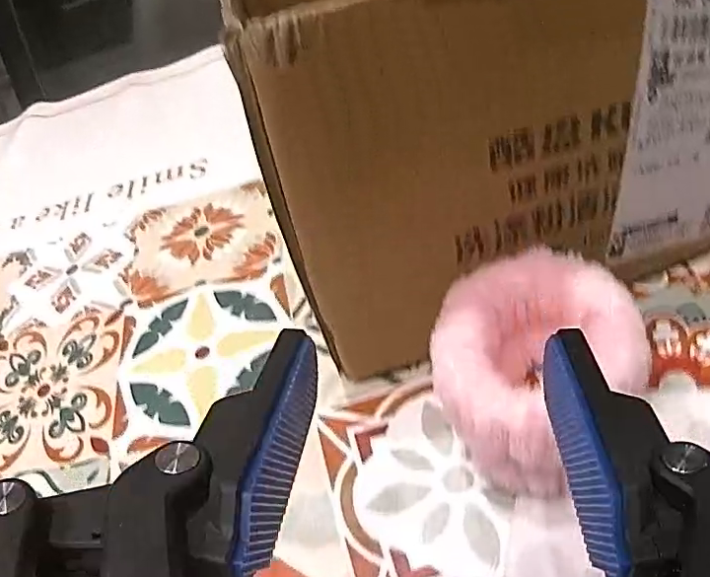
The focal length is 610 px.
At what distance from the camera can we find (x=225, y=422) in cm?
9.6

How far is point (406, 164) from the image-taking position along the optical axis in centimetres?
17.8

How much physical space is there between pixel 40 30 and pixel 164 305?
3285mm

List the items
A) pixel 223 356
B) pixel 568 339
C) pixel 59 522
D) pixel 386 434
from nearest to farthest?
pixel 59 522, pixel 568 339, pixel 386 434, pixel 223 356

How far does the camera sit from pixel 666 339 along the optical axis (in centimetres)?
22.3

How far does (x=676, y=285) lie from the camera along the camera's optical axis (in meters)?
0.24

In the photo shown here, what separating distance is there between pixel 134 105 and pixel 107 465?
0.39 metres

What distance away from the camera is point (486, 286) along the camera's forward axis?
0.20 m

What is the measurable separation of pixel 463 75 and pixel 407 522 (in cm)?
14.5

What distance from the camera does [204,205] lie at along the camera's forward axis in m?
0.37

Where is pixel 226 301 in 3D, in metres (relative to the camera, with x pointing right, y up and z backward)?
(-0.064, -0.007, -0.301)

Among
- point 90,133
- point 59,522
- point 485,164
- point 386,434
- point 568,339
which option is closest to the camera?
point 59,522

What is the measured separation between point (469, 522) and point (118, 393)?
16.7cm

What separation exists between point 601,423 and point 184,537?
6.3 cm

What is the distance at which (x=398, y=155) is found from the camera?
176 mm

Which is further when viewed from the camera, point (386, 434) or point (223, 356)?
point (223, 356)

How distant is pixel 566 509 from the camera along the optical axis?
0.18m

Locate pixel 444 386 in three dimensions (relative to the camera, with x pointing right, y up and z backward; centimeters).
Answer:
(2.6, -2.9, -17.9)

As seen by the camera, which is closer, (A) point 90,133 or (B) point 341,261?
(B) point 341,261

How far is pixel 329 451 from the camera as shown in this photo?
0.23 metres

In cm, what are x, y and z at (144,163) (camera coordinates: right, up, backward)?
(-16.1, 8.9, -43.3)

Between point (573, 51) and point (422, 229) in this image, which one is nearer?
point (573, 51)

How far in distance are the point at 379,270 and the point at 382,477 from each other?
75 mm
